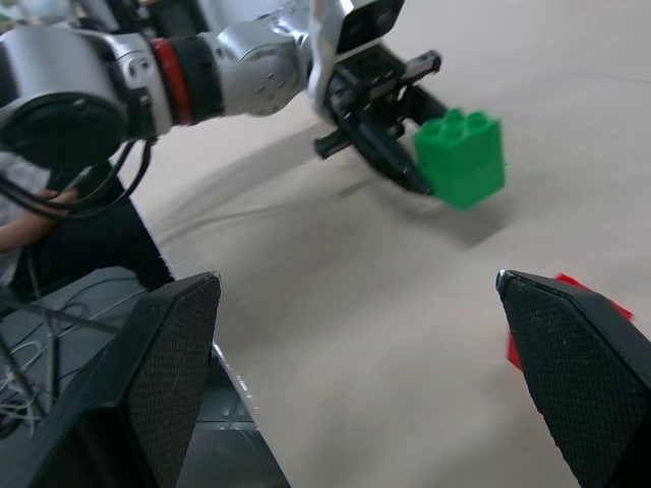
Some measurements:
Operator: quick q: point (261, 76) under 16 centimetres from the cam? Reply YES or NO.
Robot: NO.
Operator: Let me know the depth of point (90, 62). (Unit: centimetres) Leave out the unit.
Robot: 23.0
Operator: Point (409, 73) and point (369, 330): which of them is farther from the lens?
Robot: point (409, 73)
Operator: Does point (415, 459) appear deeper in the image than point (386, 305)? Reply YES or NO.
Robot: NO.
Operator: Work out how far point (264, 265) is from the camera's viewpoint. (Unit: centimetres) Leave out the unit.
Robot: 27.5
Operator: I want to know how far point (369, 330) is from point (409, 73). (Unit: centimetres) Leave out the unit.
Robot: 17.4
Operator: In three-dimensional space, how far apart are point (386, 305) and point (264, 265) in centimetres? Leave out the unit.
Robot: 9.3
